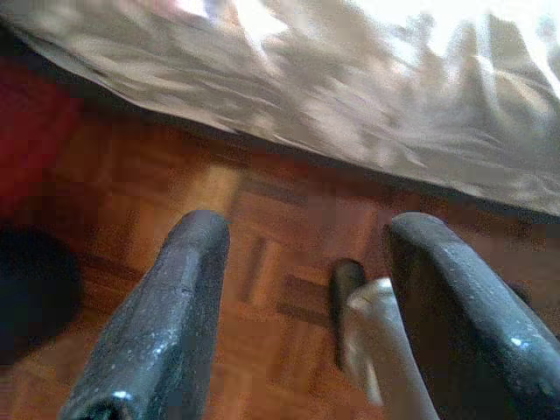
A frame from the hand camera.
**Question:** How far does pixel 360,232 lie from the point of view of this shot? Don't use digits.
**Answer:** Sixty-six centimetres

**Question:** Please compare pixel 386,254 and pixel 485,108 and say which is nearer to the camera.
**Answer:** Pixel 386,254

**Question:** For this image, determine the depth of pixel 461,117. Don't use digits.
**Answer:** Thirty-two centimetres

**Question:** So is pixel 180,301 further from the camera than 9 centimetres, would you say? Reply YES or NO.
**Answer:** NO

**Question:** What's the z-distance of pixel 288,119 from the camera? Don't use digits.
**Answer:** Forty-one centimetres

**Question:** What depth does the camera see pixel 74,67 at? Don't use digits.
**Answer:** Forty-four centimetres

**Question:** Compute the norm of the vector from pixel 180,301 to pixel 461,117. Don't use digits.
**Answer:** Thirty-three centimetres

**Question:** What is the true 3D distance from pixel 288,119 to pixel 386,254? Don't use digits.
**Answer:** Thirty-two centimetres

